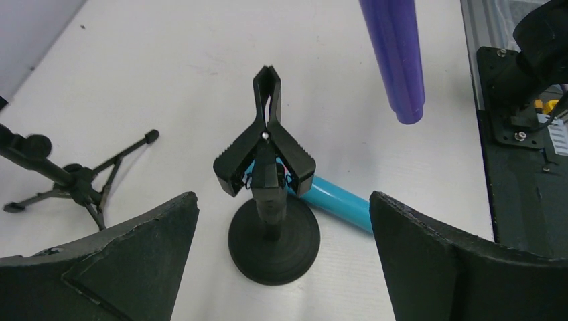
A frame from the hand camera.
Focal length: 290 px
Under 0.2m from my fingertips to the purple plastic microphone? Reply YES or NO.
YES

What's the sideways correction so the jaws line up with the tripod stand near [26, 152]?
0.208m to the left, more or less.

How far away from the viewer does the tripod stand near [26, 152] sit?
Somewhere near 0.222m.

